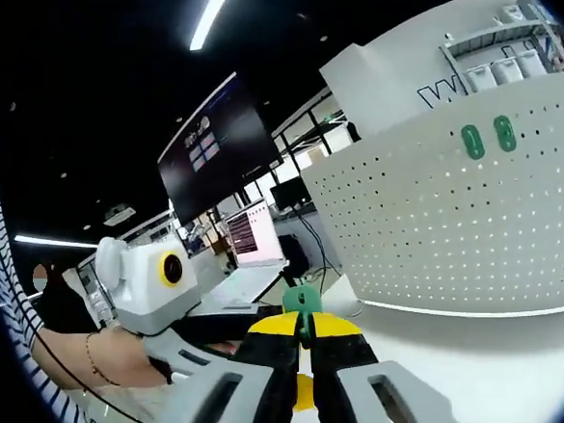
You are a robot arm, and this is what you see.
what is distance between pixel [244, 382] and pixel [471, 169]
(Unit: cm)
30

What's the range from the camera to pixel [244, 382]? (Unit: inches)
2

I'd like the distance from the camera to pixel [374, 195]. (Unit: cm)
32

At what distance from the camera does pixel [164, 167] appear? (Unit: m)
0.82

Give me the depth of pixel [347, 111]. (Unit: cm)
251

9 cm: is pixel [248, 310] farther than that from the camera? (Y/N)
Y

